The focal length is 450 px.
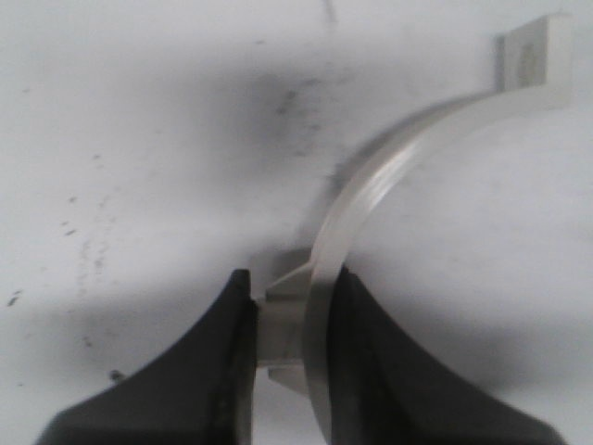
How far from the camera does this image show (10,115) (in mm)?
123

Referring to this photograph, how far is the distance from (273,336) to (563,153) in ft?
0.315

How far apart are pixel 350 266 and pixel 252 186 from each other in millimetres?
37

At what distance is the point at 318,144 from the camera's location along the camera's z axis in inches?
5.00

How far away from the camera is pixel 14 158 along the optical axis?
12.4 cm

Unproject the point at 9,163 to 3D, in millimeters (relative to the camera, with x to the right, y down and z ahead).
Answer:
(-78, -10, 124)

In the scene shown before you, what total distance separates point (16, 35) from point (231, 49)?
56mm

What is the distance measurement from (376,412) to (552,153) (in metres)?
0.094

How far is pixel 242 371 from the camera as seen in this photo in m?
0.090

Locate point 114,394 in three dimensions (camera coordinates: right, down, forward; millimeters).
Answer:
(-26, 28, 66)

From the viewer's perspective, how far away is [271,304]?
4.71 inches

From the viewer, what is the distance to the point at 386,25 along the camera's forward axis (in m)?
0.123

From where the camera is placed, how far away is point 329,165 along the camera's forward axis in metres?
0.128

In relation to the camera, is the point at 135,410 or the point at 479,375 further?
the point at 479,375

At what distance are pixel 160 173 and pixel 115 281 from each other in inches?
1.31

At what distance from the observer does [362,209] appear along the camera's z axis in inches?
4.65

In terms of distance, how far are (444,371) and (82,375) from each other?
105 mm

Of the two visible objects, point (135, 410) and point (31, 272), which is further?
point (31, 272)

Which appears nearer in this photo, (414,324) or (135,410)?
(135,410)

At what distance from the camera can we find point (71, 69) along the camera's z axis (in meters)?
0.122

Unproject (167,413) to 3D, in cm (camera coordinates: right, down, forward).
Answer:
(-1.7, 2.8, 6.0)
